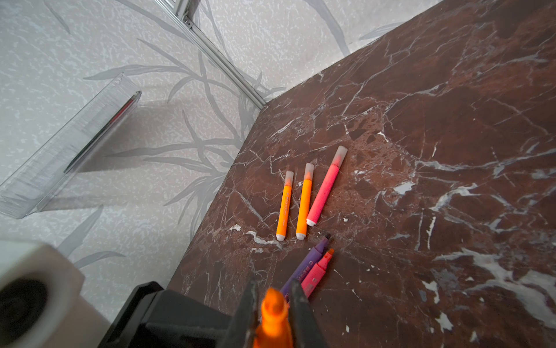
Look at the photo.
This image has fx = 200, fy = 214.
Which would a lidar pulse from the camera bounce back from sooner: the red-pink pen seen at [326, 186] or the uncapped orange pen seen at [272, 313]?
The uncapped orange pen.

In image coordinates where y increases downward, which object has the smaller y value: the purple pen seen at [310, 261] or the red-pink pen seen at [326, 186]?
The red-pink pen.

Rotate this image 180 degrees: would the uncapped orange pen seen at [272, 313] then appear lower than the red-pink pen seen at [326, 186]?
No.

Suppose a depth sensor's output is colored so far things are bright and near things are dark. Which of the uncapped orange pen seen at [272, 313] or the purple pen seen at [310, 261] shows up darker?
The uncapped orange pen.

